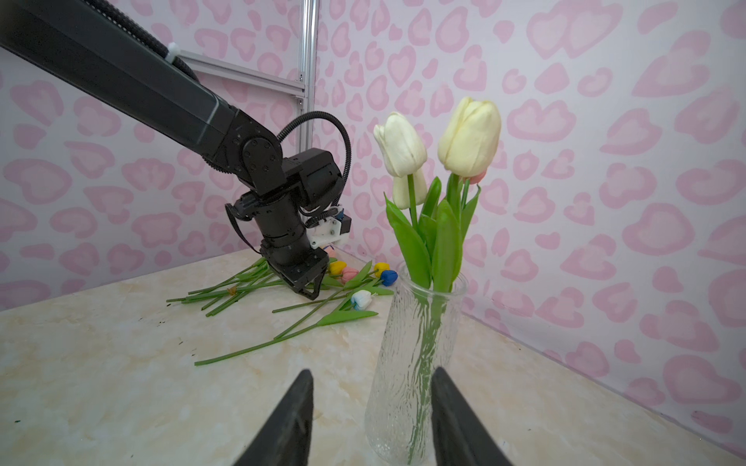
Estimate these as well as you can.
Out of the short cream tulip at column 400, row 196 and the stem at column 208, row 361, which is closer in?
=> The short cream tulip.
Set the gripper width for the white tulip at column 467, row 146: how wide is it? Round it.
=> Approx. 3 centimetres.
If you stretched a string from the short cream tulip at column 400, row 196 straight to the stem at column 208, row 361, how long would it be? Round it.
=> Approx. 34 centimetres.
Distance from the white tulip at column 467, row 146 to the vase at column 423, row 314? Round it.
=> Approx. 14 centimetres.
